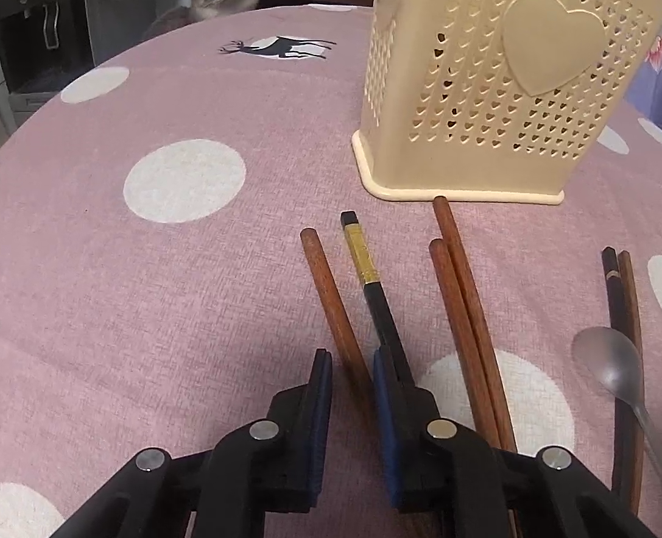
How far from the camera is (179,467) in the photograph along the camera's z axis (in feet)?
0.232

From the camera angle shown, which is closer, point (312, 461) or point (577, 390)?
point (312, 461)

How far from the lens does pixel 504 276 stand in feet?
0.531

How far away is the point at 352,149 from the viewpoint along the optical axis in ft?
0.691

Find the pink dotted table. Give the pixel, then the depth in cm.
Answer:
(107, 283), 14.3 cm

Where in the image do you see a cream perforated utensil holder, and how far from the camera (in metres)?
(503,69), 0.128 metres

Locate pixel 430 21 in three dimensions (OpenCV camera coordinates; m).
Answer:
(0.035, -0.090, 0.111)

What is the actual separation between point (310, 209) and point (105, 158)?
0.137 m

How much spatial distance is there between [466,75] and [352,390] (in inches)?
5.16

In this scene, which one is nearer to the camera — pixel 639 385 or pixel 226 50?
pixel 639 385

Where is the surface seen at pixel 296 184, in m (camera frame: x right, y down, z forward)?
(-0.018, -0.043, 0.187)

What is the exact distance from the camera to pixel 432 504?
0.064 metres

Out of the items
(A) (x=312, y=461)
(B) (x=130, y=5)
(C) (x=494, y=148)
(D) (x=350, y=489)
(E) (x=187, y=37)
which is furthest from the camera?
(B) (x=130, y=5)

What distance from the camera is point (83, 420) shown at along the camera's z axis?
0.352ft

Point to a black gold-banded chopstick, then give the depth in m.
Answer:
(366, 269), 0.153 m

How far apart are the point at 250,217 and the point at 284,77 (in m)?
0.155

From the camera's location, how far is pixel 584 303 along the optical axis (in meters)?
0.156

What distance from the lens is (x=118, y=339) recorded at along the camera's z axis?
0.423 feet

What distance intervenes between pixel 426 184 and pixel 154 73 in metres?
0.254

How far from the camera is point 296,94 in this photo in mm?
247
